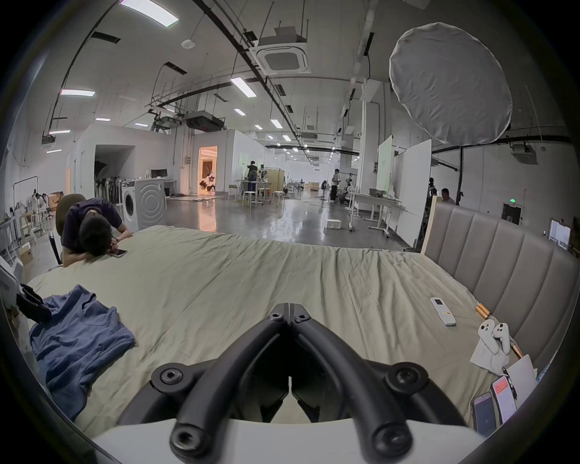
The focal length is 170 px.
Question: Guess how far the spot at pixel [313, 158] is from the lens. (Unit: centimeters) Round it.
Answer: About 681 cm from the camera.

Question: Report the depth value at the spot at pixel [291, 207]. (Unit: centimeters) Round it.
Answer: Maybe 523 cm.

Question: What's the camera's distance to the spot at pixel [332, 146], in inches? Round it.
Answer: Around 269 in.

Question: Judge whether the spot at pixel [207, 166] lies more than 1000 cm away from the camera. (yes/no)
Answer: No

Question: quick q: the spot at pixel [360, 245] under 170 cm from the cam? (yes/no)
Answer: No

